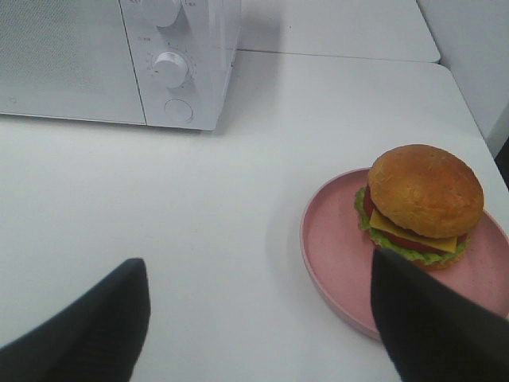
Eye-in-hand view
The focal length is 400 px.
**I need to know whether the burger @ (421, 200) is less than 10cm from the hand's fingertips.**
no

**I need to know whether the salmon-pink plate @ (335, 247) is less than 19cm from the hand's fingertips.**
no

